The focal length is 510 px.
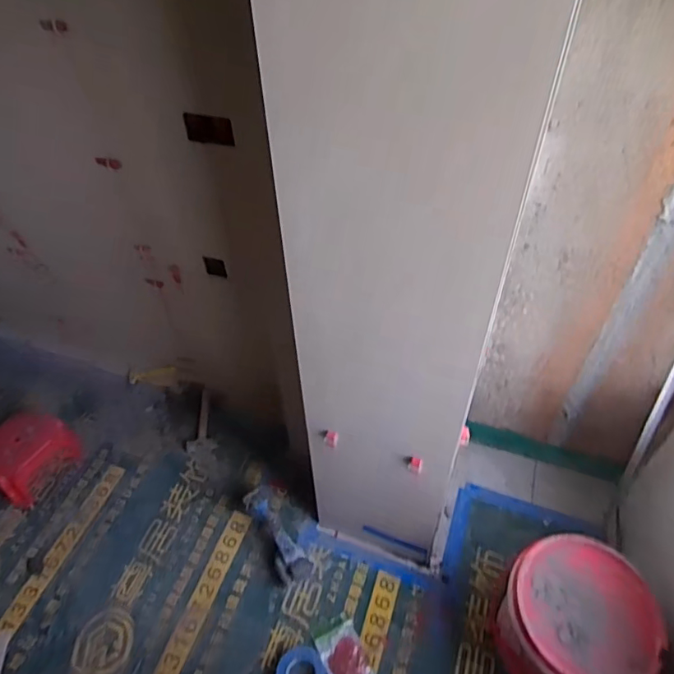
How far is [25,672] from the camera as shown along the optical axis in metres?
1.33

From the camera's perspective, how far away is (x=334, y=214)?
74.6cm

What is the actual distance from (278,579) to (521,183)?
130.3 centimetres

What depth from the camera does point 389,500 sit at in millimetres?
1293

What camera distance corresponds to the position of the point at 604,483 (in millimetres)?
1583

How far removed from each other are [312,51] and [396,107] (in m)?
0.12

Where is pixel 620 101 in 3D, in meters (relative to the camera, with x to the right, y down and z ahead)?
(0.502, -0.419, 0.890)

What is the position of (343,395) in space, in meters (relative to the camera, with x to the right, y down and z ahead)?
(0.014, 0.118, 1.056)

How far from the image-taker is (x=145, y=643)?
54.56 inches

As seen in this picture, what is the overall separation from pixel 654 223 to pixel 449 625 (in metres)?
1.14

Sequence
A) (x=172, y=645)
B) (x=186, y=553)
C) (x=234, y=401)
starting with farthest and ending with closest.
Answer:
(x=234, y=401)
(x=186, y=553)
(x=172, y=645)

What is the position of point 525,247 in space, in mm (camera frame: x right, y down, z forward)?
(435, -208, 1177)

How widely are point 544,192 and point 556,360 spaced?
518 mm

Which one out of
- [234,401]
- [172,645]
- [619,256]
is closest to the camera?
[619,256]

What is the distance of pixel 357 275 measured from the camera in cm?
82.3

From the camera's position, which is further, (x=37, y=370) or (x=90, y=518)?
(x=37, y=370)

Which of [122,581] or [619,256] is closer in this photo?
[619,256]

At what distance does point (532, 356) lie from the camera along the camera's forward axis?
140.9cm

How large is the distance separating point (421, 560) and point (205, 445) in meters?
0.77

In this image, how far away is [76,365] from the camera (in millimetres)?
1876

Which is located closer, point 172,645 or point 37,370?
point 172,645

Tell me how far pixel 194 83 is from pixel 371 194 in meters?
0.77

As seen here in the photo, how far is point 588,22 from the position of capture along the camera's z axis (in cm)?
82.2
